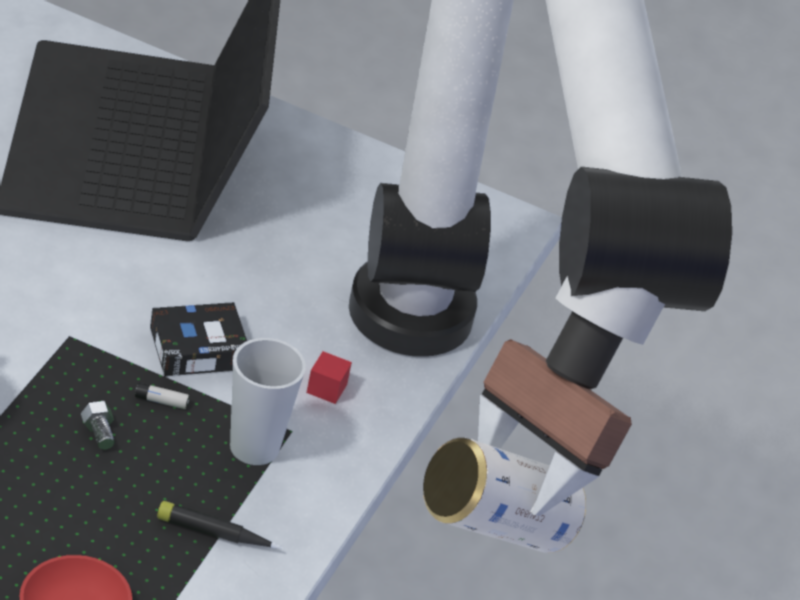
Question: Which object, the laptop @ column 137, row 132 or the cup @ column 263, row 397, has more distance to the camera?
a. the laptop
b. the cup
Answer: a.

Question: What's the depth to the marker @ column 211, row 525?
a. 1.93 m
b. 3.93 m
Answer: a.

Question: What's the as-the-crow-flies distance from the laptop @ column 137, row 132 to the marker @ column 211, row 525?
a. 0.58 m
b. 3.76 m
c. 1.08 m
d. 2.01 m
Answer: a.

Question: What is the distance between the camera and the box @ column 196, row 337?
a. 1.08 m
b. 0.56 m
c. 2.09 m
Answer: c.

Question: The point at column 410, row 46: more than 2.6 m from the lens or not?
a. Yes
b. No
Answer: a.

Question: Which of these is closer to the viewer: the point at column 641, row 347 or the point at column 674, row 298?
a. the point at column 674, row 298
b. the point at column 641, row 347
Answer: a.

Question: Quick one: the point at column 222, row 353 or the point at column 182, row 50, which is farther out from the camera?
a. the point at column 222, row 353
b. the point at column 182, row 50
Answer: b.

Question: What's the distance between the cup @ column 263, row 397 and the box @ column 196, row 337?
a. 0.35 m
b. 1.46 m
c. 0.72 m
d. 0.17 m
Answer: d.

